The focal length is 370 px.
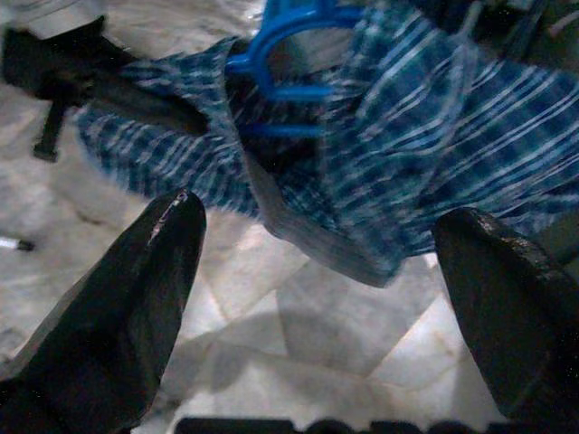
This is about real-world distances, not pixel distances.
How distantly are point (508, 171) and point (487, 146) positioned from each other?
0.02 m

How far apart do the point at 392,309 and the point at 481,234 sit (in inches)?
34.84

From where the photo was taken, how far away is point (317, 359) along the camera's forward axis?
82.1 centimetres

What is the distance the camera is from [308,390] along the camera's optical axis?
0.79 m

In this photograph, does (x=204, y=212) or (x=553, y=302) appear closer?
(x=553, y=302)

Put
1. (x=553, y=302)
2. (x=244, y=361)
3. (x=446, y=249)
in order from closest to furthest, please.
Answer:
1. (x=553, y=302)
2. (x=446, y=249)
3. (x=244, y=361)

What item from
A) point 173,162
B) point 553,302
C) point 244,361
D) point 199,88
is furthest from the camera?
point 244,361

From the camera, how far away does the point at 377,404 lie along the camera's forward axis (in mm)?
789

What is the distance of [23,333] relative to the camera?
0.79 meters

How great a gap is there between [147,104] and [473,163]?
0.19m

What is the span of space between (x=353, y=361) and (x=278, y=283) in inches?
9.75

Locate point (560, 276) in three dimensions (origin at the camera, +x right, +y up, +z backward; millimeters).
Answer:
(47, -11, -64)

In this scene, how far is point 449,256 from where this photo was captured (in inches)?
3.77

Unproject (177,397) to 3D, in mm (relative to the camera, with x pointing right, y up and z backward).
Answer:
(-231, -382, -753)

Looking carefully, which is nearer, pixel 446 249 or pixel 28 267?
pixel 446 249

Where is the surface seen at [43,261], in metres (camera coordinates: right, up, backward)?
(-0.583, -0.117, -0.866)

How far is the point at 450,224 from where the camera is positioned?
9.4 centimetres

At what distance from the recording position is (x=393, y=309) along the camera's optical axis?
90.8cm

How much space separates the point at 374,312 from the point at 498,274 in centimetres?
87.0

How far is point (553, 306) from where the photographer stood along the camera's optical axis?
0.06 metres

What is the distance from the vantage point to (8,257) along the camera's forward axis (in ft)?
2.83

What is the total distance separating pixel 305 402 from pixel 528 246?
0.80m

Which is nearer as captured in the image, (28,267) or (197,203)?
(197,203)
